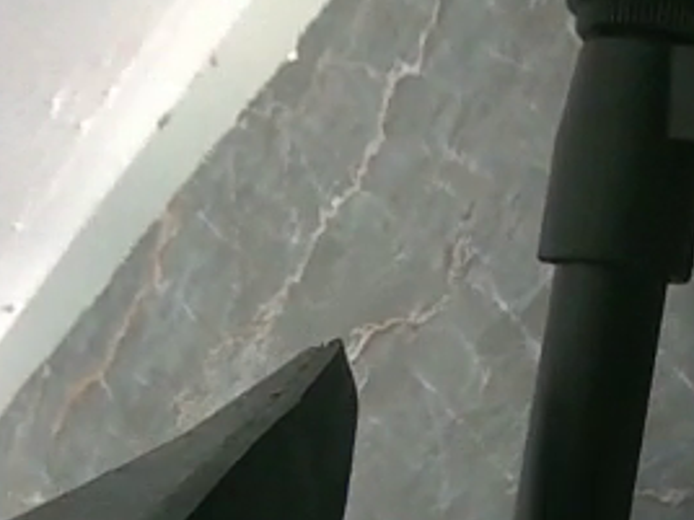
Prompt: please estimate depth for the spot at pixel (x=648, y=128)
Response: Depth: 5.9 inches.

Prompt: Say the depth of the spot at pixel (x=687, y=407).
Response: Somewhere near 7.1 inches.

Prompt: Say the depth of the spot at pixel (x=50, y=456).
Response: Roughly 13.8 inches from the viewpoint.

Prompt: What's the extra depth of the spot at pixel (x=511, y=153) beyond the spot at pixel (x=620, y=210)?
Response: That's about 2.2 inches.

